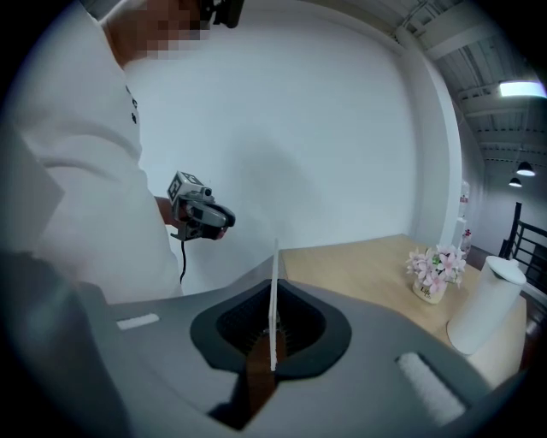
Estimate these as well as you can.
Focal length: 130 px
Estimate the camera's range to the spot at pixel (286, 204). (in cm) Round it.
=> about 67 centimetres
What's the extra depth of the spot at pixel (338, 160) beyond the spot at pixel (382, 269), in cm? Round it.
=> about 17 centimetres
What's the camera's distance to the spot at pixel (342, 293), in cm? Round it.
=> about 39 centimetres
